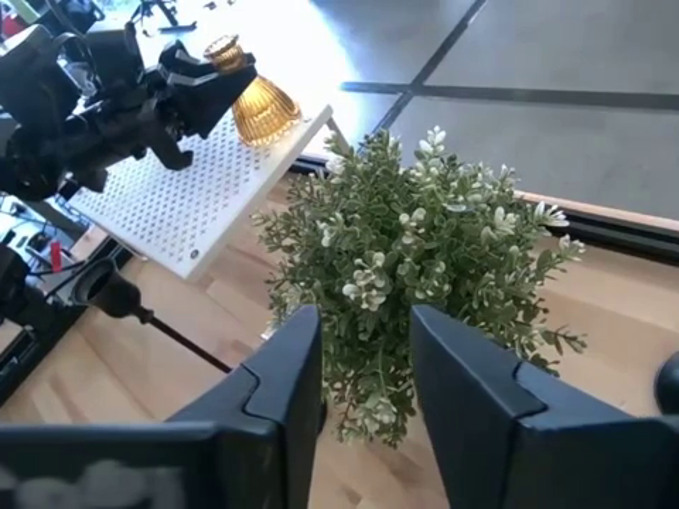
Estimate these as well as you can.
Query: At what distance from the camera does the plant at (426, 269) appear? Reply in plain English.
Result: In this image, the depth of the plant at (426, 269) is roughly 0.218 meters.
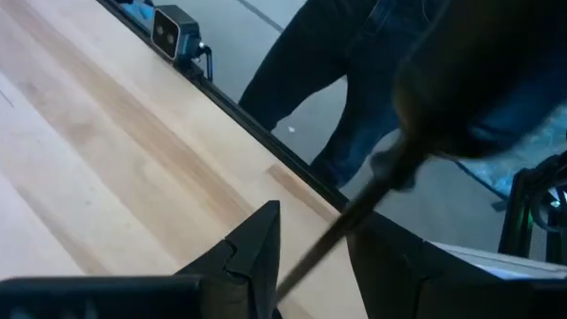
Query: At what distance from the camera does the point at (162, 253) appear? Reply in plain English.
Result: In this image, the depth of the point at (162, 253) is roughly 0.223 meters.
